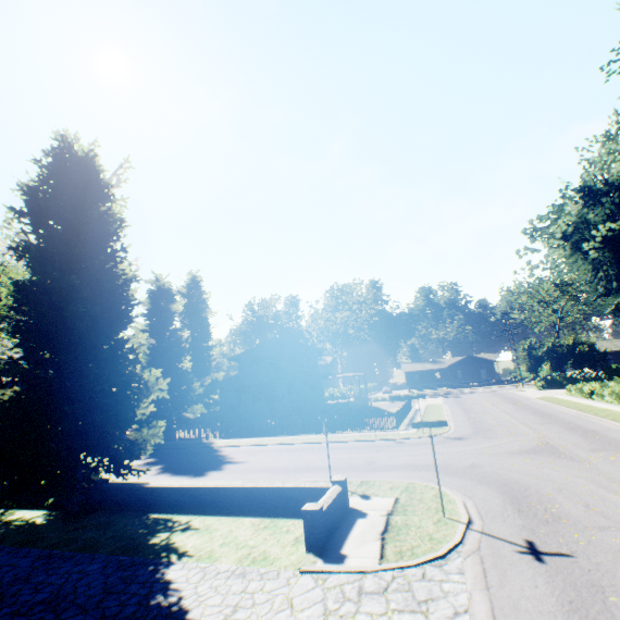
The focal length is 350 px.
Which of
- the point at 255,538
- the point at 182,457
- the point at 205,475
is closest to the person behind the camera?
the point at 255,538

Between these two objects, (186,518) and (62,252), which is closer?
(186,518)

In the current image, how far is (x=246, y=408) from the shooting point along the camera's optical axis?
43.5 meters

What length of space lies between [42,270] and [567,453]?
74.1ft

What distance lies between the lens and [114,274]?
14.1 metres

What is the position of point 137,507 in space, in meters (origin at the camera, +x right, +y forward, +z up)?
(-6.42, 13.00, -7.36)

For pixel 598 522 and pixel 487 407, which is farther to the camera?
pixel 487 407

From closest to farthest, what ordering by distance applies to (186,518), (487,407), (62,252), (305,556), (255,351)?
(305,556)
(186,518)
(62,252)
(487,407)
(255,351)

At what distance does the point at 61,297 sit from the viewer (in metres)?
13.5

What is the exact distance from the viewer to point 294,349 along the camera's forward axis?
4504 centimetres

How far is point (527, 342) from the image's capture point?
50.1m

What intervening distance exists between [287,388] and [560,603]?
96.2ft

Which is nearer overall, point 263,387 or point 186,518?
point 186,518

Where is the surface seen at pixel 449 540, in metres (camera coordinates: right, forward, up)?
(3.24, 8.14, -5.36)

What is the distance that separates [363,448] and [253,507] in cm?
982

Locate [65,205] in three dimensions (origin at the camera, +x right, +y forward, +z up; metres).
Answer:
(-10.56, 14.99, 4.51)

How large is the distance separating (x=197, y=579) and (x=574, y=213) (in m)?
26.6

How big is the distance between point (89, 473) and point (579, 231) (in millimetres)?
28388

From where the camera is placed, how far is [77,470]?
44.3 feet

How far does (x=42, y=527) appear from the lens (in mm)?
12146

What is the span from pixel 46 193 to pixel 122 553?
13580 mm

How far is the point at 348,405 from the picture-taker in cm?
4372

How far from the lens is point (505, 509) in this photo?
9.78m
